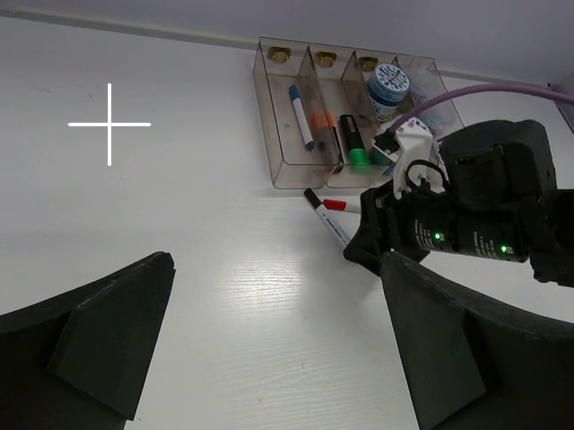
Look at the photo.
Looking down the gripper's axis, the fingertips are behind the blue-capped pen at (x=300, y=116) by 0.387m.
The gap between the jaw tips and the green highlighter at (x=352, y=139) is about 0.429m.
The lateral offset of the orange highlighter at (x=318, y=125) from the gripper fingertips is 0.050m to the right.
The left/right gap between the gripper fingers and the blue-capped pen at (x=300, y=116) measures 0.025m to the right.
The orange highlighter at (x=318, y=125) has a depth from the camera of 0.518m.
